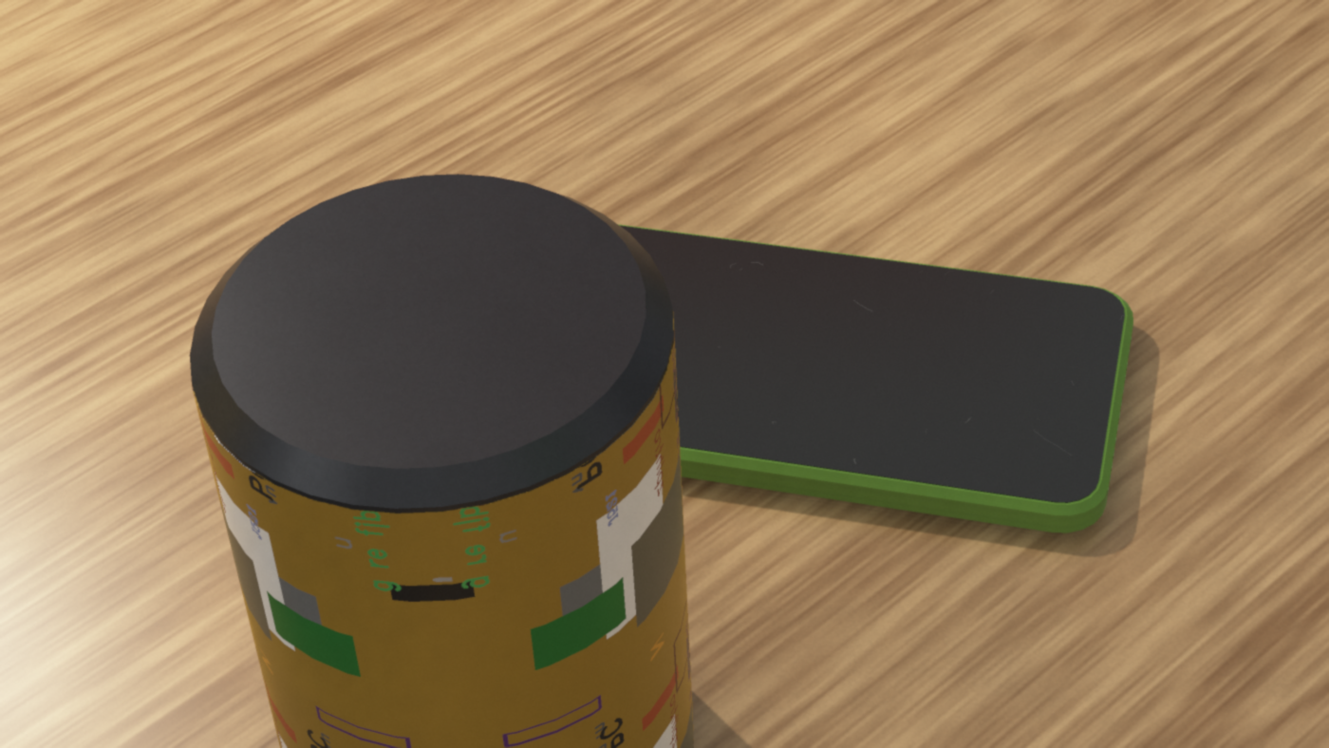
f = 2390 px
The point at (81,564) and the can at (453,471) are 16.4 centimeters apart.
The phone at (894,381) and the point at (156,541) are 15.4 centimeters apart.
The point at (693,539) and the point at (286,163) are 15.6 centimeters apart.
